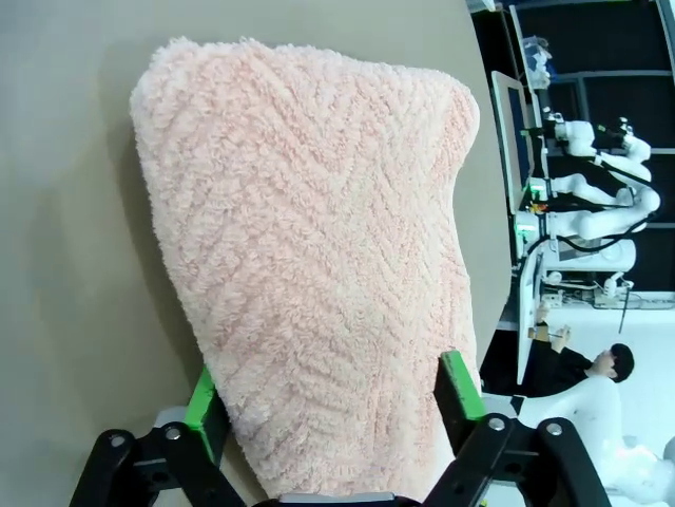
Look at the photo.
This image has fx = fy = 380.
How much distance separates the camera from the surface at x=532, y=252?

1728 mm

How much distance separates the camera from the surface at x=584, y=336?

3506 mm

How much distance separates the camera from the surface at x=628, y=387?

2615 mm

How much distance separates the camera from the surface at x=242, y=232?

99 mm

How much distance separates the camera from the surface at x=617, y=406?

556 mm

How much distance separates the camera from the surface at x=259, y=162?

96 mm

